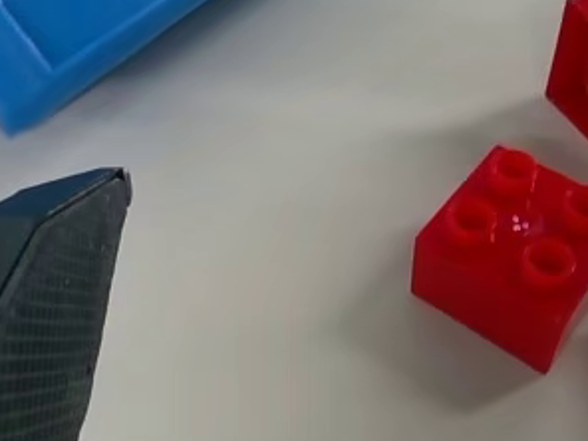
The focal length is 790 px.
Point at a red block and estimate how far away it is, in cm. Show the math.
Location: (513, 253)
Edge pixels: (469, 324), (560, 175)
Size in pixels = √((560 − 469)² + (324 − 175)²) = 175 px
Actual size ≈ 3.5 cm
Distance = focal length × actual size / size in pixels = 790 × 3.5 / 175 = 15.8 cm
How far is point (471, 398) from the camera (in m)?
0.144
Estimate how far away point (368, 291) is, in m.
0.162
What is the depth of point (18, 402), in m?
0.069
